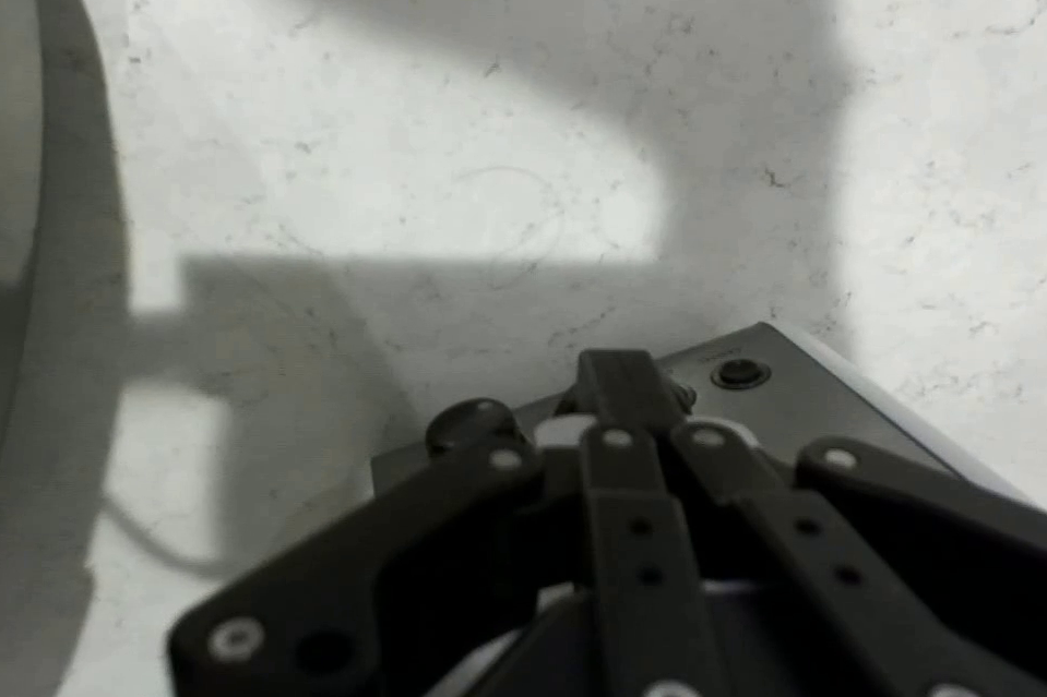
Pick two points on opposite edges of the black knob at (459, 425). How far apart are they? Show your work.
Actual span: about 2.4 cm
Edges: (425, 434), (512, 413)
Span in the image = sqrt((512 - 425)^2 + (434 - 413)^2) = 89 px
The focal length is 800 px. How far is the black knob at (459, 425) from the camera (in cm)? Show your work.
Distance = focal length * actual span / span in the image = 800 * 2.4 / 89 = 21.6 cm
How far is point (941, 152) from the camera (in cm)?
26.4
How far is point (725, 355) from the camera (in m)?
0.237
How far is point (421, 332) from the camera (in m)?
0.255
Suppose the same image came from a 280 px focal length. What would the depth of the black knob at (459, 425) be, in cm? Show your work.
Distance = focal length * actual span / span in the image = 280 * 2.4 / 89 = 7.6 cm
